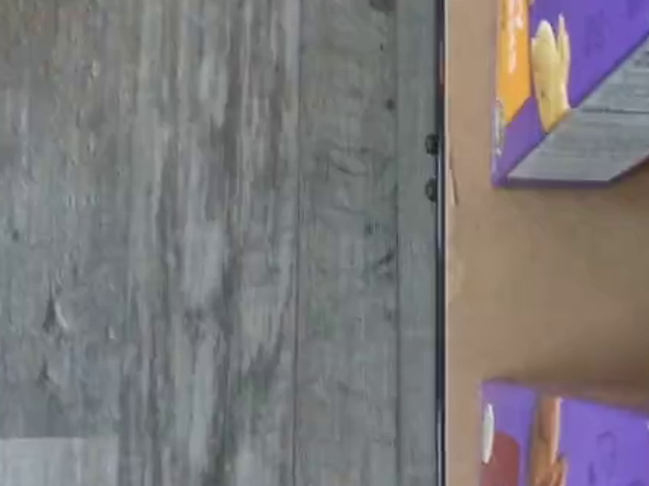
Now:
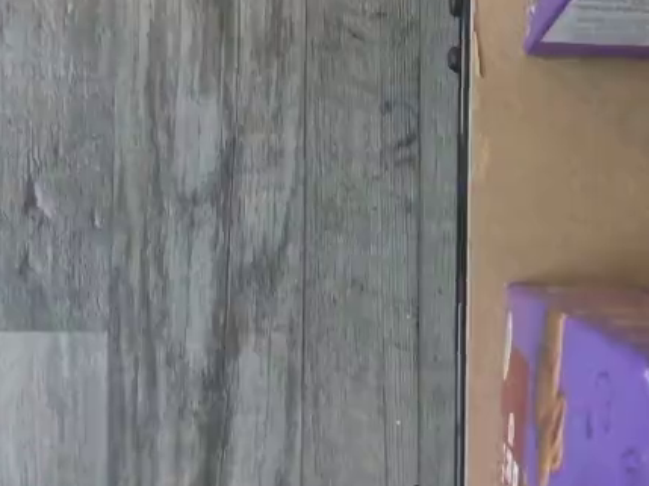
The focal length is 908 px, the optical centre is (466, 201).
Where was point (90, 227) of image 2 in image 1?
[104, 341]
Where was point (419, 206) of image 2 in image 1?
[398, 316]
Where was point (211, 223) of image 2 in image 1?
[213, 334]
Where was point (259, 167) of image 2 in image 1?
[257, 283]
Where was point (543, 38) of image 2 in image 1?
[508, 175]
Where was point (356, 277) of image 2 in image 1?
[341, 380]
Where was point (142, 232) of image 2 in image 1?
[152, 344]
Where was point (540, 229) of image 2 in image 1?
[508, 333]
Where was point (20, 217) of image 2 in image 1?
[41, 333]
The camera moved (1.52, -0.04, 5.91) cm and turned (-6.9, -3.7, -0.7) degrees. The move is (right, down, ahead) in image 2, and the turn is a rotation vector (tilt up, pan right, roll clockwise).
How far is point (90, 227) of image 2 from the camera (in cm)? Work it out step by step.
In image 1: (104, 341)
Lens distortion: small
With the camera's turn undone = (104, 341) rotated by (6.9, 3.7, 0.7) degrees = (173, 225)
Shift in x = 173 − 90 = 83 px
Pixels from centre = 173 − 466 = -293 px
Depth = (focal length × move right − pixels from centre × move ahead) ÷ shift = (908 × 1.52 − (-293) × 5.91) ÷ 83 = (1380.16 − (-1731.63)) ÷ 83 = 3111.79 ÷ 83 = 37.5 cm
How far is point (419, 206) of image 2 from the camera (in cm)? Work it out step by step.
In image 1: (398, 316)
Lens distortion: small
With the camera's turn undone = (398, 316) rotated by (6.9, 3.7, 0.7) degrees = (456, 205)
Shift in x = 456 − 419 = 37 px
Pixels from centre = 456 − 466 = -10 px
Depth = (focal length × move right − pixels from centre × move ahead) ÷ shift = (908 × 1.52 − (-10) × 5.91) ÷ 37 = (1380.16 − (-59.1)) ÷ 37 = 1439.26 ÷ 37 = 38.9 cm
